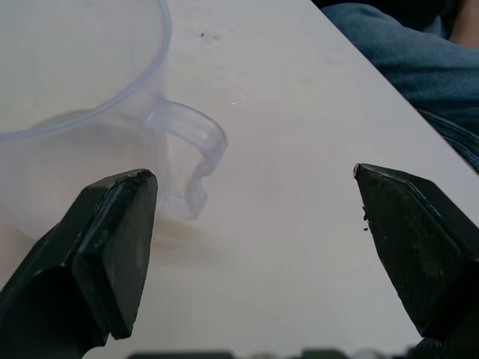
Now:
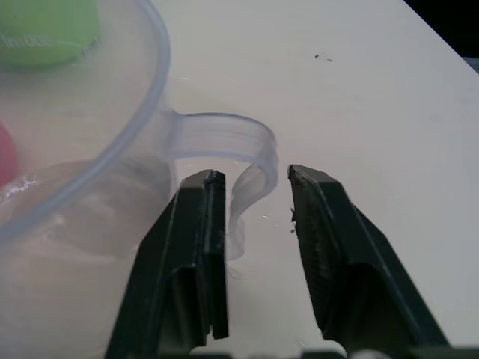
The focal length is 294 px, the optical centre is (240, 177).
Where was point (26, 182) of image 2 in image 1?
out of view
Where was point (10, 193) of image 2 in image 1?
out of view
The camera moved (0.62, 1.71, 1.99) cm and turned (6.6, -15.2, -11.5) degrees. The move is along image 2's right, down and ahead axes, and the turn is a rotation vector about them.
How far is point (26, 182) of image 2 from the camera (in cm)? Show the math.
Match in image 1: out of view, so can't triangulate
Estimated depth ≈ 13.8 cm
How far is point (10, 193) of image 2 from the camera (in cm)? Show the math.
Match in image 1: out of view, so can't triangulate
Estimated depth ≈ 13.6 cm
